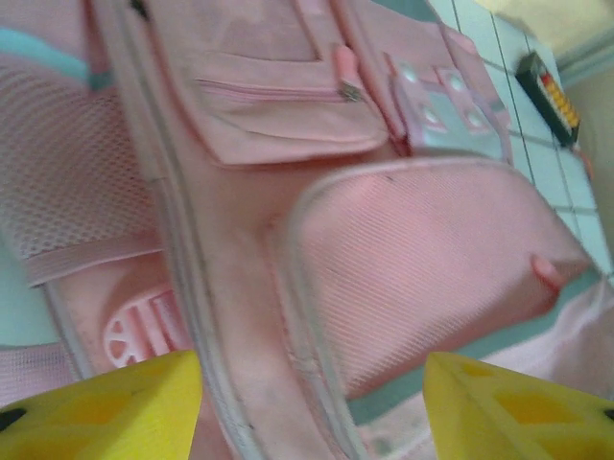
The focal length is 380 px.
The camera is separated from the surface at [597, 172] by 65.7 cm.
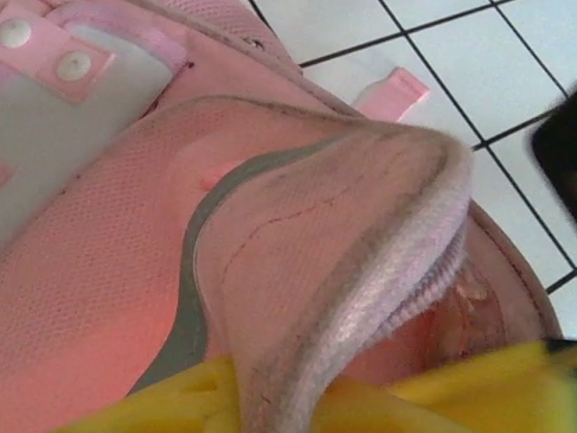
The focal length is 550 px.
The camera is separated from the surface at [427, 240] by 7.4 cm.
